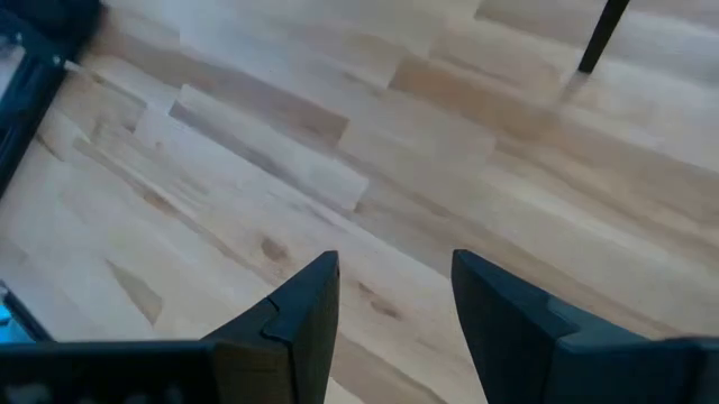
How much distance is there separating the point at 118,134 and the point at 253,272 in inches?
10.89

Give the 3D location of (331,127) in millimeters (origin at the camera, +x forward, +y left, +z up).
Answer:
(366, 35, 76)

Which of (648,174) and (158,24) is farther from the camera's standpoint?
(158,24)

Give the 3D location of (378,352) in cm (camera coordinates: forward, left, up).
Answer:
(31.8, -0.9, -13.2)

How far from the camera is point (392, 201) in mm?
335

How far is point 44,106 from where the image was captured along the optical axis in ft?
1.684

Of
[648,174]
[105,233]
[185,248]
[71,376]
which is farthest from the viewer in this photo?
[105,233]

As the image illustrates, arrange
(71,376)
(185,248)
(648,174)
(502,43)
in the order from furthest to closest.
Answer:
(185,248)
(502,43)
(648,174)
(71,376)

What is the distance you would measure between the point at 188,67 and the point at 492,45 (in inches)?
13.91

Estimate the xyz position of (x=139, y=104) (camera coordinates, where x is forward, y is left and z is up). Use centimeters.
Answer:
(45.9, 29.0, 12.5)

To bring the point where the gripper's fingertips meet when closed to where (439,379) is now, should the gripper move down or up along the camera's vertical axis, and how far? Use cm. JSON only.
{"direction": "down", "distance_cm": 12.8}

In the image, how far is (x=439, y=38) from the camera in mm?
344

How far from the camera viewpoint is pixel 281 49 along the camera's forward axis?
15.78 inches

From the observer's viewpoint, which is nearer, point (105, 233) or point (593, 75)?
point (593, 75)

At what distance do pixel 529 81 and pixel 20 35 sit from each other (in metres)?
0.627

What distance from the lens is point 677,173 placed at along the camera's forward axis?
10.63 inches

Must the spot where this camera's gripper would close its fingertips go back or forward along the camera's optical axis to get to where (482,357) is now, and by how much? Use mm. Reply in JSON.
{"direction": "back", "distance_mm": 23}

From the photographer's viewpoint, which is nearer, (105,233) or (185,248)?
(185,248)

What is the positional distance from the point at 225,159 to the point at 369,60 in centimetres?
19.0

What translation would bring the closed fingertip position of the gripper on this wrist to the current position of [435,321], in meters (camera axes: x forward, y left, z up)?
(0.198, -0.047, -0.082)

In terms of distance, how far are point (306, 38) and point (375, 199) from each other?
0.197 meters

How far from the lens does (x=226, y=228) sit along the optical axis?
1.273 feet

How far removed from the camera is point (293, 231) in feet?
1.186

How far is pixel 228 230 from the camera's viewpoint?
387mm

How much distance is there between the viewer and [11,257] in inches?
19.41

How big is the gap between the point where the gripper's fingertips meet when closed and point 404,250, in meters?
0.218

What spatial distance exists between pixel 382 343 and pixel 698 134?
0.976ft
